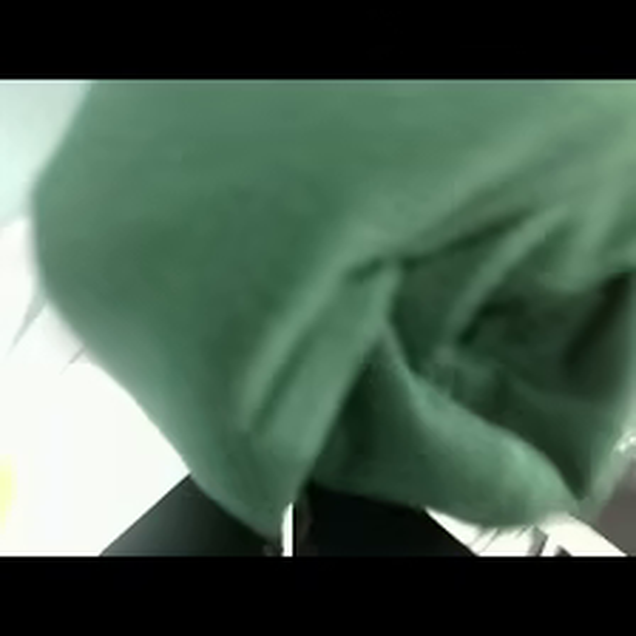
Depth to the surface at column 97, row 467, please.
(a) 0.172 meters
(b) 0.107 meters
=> a
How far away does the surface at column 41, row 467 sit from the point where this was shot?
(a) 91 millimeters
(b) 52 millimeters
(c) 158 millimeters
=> c
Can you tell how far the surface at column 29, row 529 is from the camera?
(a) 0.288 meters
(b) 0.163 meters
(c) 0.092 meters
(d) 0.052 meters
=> b
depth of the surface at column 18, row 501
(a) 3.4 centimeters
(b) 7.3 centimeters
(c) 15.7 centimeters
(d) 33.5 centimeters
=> c
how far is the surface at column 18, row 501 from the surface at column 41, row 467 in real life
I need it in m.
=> 0.009 meters.
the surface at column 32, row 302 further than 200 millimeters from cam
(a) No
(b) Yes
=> a
